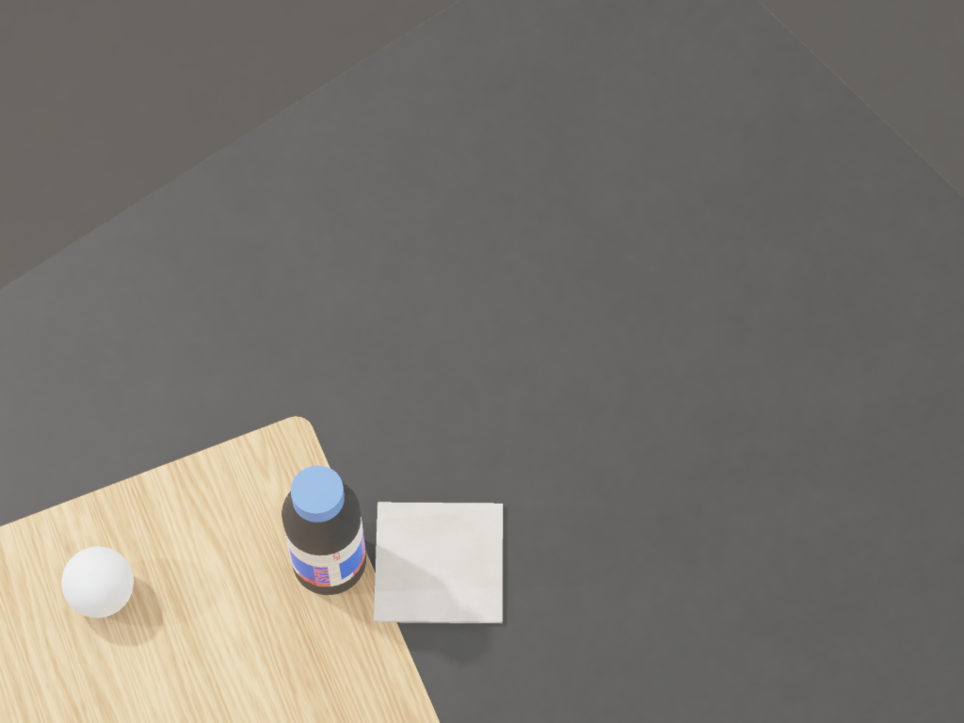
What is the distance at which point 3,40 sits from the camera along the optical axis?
2.390m

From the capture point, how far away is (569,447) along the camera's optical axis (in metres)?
1.289

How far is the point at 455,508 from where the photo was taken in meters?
1.265

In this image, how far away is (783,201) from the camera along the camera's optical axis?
1374 millimetres

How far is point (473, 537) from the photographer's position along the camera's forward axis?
1256 mm

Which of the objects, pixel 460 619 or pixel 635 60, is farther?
pixel 635 60

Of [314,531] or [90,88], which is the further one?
[90,88]

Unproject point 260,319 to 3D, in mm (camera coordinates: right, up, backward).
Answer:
(-146, 28, -1331)

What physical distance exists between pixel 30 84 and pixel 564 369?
1243 millimetres

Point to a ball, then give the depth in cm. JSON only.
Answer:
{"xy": [97, 582], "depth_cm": 120.1}

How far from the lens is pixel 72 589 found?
1204mm

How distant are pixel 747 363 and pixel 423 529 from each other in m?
0.241

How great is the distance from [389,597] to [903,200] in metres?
0.449

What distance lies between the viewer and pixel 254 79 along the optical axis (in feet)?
7.762

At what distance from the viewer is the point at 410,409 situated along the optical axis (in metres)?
1.301

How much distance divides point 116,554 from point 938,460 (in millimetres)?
519

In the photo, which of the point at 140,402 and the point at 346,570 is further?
the point at 140,402

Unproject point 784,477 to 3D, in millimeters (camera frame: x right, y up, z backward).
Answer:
(192, -74, -1280)
